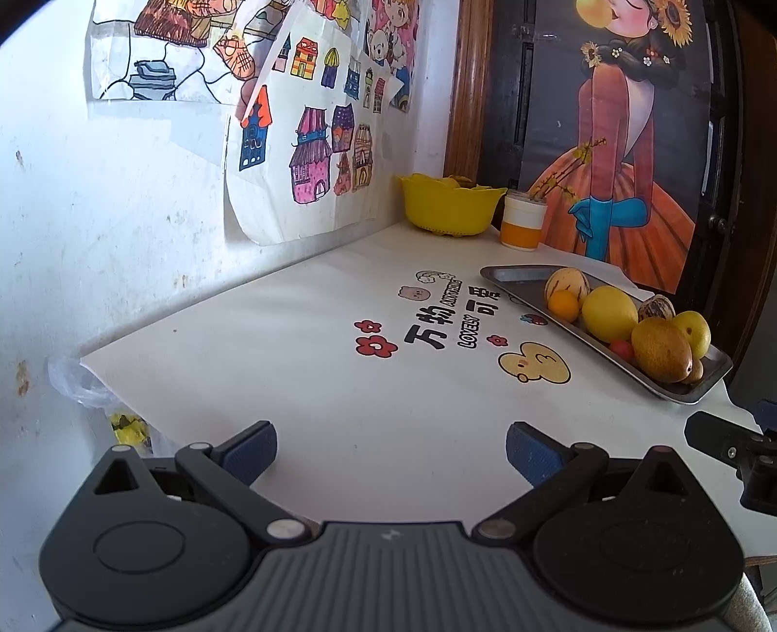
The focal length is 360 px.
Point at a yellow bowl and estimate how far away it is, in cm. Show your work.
Location: (441, 207)
Opposite edges: (404, 200), (494, 212)
Span in the image = √((494 − 404)² + (212 − 200)²) = 91 px
True span ≈ 16.4 cm
Depth = focal length × true span / span in the image = 360 × 16.4 / 91 = 64.9 cm
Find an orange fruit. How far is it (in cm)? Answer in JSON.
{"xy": [562, 304], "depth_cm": 32.8}
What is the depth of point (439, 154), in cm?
72.7
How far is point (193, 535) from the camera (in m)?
0.050
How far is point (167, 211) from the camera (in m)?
0.208
